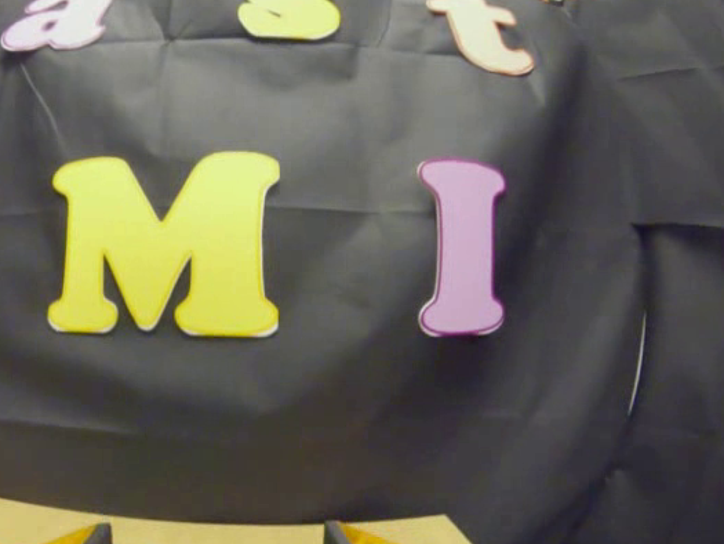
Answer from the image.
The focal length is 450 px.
**Which object has the greater depth, the spot at (159, 8) or the spot at (109, 354)?**
the spot at (159, 8)

**i need the depth for the spot at (17, 43)**
roughly 57.2 centimeters

**Kindly provide the distance between the spot at (159, 8) and the spot at (447, 394).**
roughly 96.3 centimeters

**What's the camera's distance to the spot at (356, 345)?**
roughly 64.8 centimeters

**Estimate the distance from the camera to the spot at (447, 394).**
roughly 68.9 centimeters

**How far from the spot at (17, 43) is the spot at (55, 101)?**
roughly 23.4 centimeters

**what's the real distance the spot at (109, 354) to the spot at (422, 326)**
roughly 47.7 centimeters

**What's the camera depth reading for the spot at (55, 101)?**
roughly 58.5 centimeters

